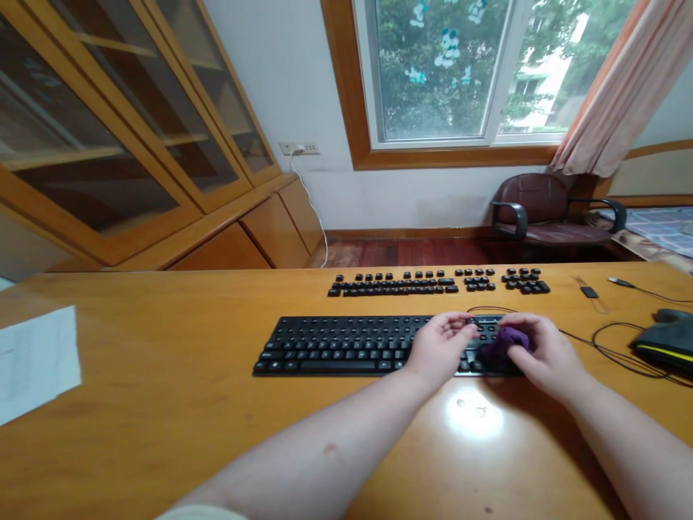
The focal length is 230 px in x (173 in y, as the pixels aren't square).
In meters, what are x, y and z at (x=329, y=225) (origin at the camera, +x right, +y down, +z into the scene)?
(-0.126, -0.386, 2.007)

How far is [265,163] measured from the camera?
1550 mm

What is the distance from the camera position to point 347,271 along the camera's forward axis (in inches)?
22.39

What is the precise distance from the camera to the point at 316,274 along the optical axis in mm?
578

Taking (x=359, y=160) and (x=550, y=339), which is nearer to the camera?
(x=550, y=339)

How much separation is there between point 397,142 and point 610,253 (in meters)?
1.55

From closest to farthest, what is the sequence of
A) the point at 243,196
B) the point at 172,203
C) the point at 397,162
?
the point at 172,203, the point at 243,196, the point at 397,162

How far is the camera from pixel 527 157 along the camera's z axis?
1.25 m

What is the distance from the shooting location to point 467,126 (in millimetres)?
5223

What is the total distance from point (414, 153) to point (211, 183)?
1375 mm

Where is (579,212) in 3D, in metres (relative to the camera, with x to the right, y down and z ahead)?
(1.495, -0.411, 1.174)

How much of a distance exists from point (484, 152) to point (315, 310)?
1.62 metres

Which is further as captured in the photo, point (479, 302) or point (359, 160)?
point (359, 160)

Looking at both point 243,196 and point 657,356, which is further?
point 243,196

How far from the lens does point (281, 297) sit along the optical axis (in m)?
0.53

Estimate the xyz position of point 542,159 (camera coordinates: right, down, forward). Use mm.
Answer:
(1272, -873, 1234)

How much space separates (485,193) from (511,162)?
28.4 cm

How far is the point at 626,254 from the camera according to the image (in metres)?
0.91

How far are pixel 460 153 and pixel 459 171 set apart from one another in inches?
6.19

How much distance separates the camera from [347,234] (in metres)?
2.02

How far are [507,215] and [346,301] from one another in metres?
1.26

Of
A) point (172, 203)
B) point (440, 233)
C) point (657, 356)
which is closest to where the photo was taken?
point (657, 356)

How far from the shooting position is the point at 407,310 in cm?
42.9
